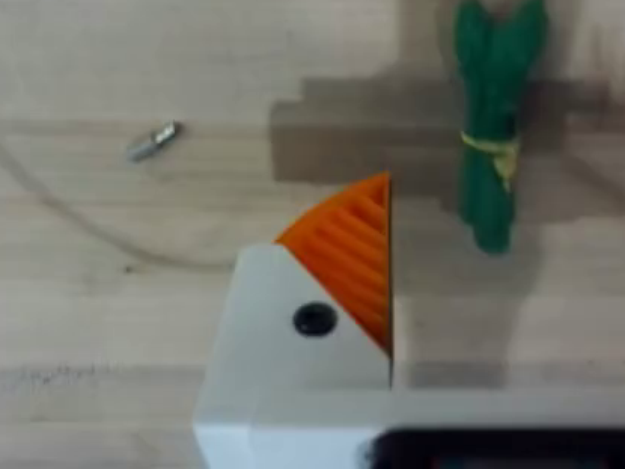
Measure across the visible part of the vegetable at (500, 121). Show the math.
True size ≈ 10.1 cm
Endpoints: (500, 17), (500, 252)
Apparent size = 252 − 17 = 235 px
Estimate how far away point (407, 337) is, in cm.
28.4
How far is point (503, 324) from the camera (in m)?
0.281
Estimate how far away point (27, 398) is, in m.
0.289
